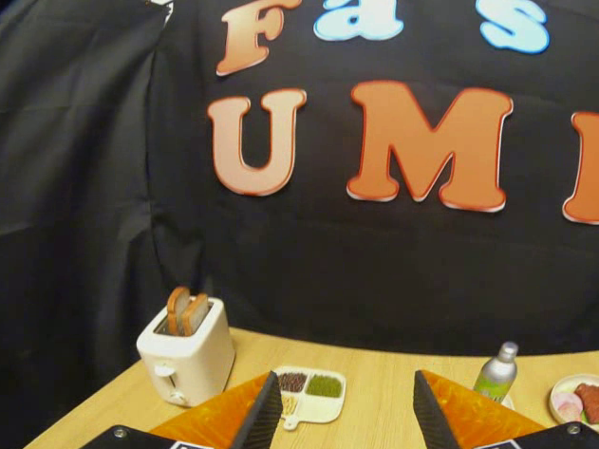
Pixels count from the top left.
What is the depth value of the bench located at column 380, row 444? 36.8 cm
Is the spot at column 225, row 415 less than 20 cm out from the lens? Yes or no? yes
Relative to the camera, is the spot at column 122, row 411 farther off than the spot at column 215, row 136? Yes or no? no
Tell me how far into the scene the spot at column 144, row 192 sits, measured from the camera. 90.2 cm
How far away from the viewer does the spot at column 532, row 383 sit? 42.6 cm
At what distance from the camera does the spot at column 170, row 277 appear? 96.5 cm
